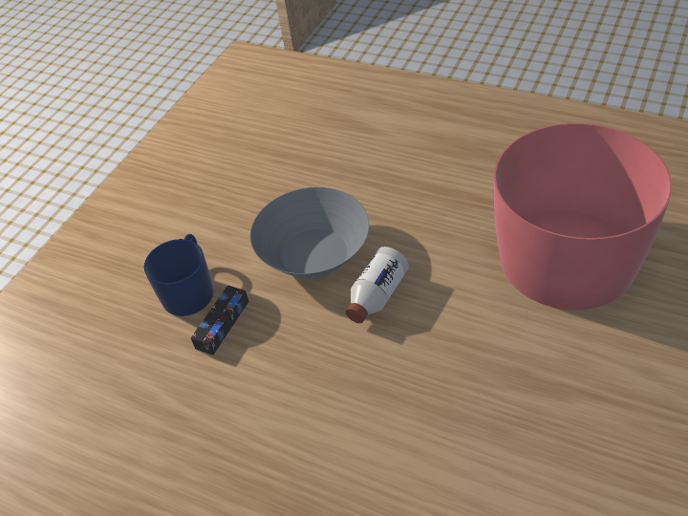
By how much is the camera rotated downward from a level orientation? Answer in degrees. 48
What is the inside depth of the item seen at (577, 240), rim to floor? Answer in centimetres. 16.5
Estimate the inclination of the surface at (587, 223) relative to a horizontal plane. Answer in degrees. 0
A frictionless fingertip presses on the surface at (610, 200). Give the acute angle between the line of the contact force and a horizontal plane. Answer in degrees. 8
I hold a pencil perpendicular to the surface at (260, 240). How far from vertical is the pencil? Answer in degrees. 57
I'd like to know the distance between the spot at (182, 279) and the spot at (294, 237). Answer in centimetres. 22.1
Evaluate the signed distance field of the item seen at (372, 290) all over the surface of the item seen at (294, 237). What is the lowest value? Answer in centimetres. 2.3
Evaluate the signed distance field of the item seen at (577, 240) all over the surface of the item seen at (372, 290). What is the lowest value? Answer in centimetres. 13.7
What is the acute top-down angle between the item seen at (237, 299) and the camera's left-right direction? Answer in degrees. 65
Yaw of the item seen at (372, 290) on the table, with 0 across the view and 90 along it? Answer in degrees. 60
